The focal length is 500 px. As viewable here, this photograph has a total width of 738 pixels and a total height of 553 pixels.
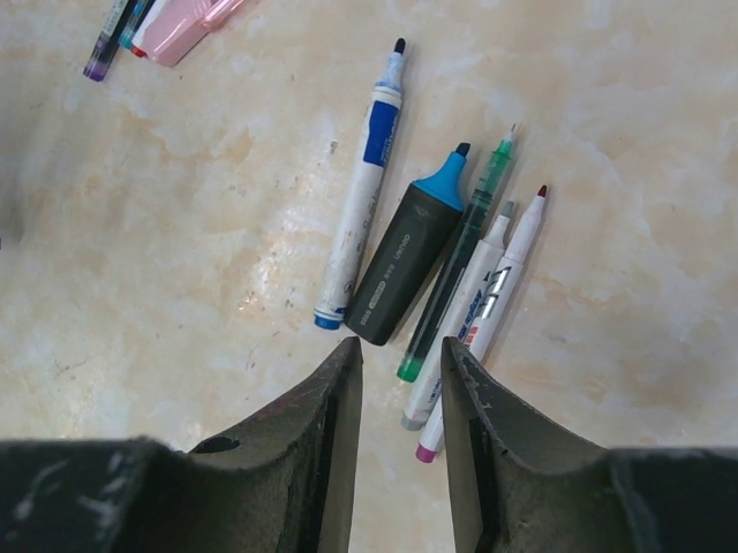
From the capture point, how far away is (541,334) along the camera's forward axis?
8.30 inches

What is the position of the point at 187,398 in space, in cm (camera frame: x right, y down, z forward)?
(-10.3, 7.0, 29.5)

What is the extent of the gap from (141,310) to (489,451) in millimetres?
283

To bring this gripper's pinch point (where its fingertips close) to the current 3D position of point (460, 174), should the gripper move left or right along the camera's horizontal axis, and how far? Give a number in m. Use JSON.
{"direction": "right", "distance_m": 0.032}

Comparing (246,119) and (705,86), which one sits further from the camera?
(246,119)

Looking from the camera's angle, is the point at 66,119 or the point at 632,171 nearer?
the point at 632,171

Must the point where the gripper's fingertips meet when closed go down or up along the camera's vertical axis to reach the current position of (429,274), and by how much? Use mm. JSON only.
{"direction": "up", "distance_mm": 22}

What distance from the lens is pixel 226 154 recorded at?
0.281m

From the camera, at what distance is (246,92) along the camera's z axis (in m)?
0.274

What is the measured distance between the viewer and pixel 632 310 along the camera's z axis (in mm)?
195

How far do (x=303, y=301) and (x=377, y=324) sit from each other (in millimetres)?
49

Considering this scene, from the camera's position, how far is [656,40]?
0.623 ft

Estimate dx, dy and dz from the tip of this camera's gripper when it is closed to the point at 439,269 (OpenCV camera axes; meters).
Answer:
(0.023, -0.025, 0.081)

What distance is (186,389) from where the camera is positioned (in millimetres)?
296

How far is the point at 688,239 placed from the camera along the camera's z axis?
18.6cm

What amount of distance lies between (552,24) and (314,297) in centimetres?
16.8

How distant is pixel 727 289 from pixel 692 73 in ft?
0.284

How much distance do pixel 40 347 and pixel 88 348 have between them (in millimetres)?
44

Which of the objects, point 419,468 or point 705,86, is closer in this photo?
point 705,86

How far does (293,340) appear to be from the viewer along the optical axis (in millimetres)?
265

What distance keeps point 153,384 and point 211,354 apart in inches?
1.89

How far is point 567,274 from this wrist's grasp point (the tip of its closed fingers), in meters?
0.097

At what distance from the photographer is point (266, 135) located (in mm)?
269

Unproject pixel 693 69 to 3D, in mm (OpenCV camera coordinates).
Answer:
(128, -82, 184)

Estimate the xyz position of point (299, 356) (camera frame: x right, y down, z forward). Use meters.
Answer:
(-0.036, 0.042, 0.263)

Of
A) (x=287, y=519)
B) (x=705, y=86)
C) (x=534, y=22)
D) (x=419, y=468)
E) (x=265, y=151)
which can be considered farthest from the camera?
(x=265, y=151)

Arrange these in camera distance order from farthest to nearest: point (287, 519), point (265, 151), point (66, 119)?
point (66, 119) > point (265, 151) > point (287, 519)
